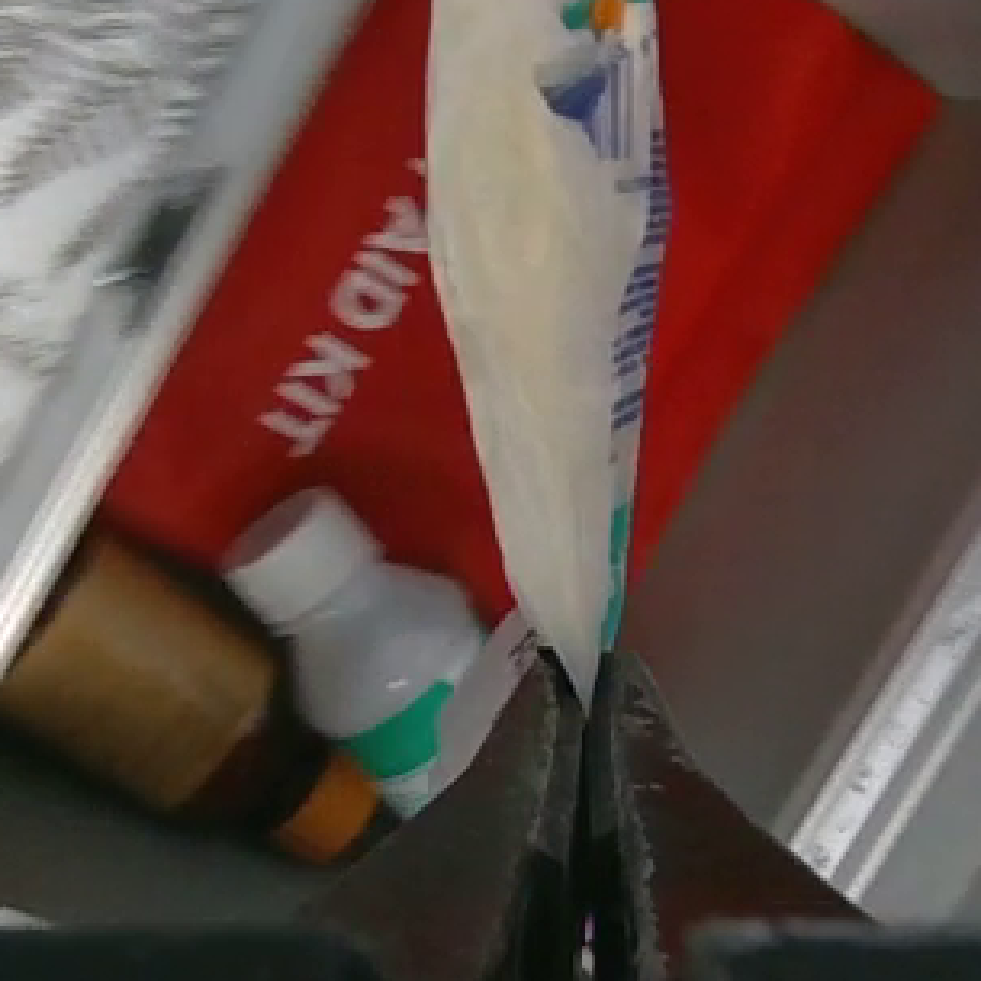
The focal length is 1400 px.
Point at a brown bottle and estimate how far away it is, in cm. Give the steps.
Pixel: (143, 686)
Edges: (152, 809), (256, 635)
Size in the image = √((256 − 152)² + (809 − 635)²) = 203 px
Real size ≈ 4.3 cm
Distance = focal length × real size / size in the image = 1400 × 4.3 / 203 = 29.7 cm
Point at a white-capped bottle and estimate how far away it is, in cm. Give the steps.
Pixel: (377, 622)
Edges: (256, 522), (438, 712)
Size in the image = √((438 − 256)² + (712 − 522)²) = 263 px
Real size ≈ 5.8 cm
Distance = focal length × real size / size in the image = 1400 × 5.8 / 263 = 30.9 cm
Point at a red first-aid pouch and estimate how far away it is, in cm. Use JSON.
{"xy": [313, 397], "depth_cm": 31.0}
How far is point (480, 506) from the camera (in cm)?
33.1
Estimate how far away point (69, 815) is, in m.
0.29
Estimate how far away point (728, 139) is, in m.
0.33
